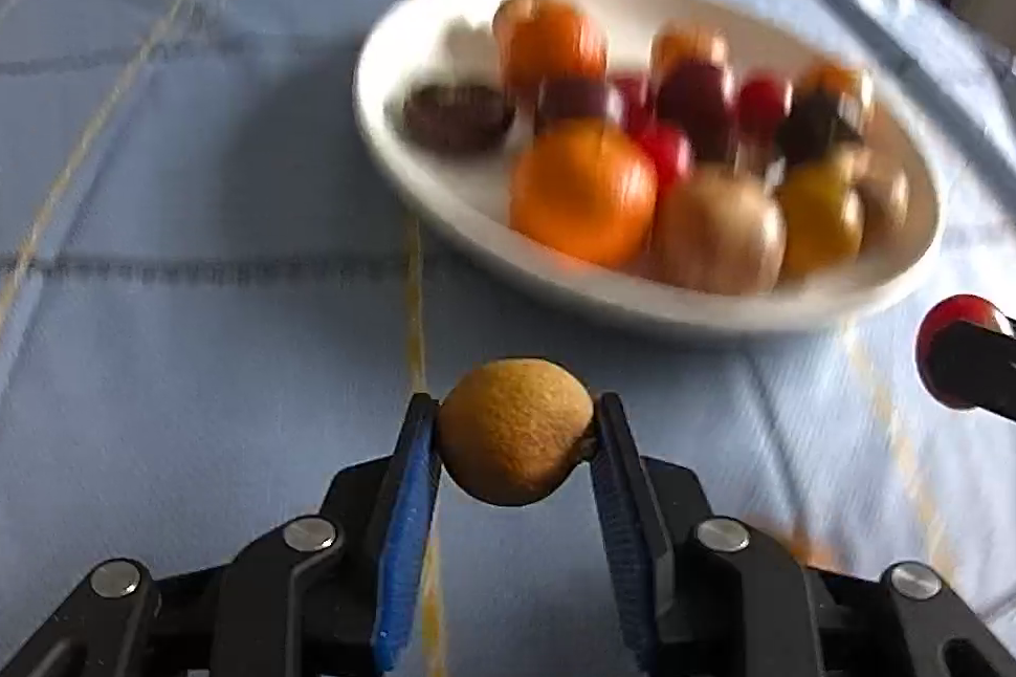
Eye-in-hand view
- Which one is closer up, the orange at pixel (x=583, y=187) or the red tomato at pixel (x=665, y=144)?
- The orange.
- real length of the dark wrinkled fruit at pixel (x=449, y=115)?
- Approx. 1.7 in.
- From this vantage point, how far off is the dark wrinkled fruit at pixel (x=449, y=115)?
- Approx. 9.4 in.
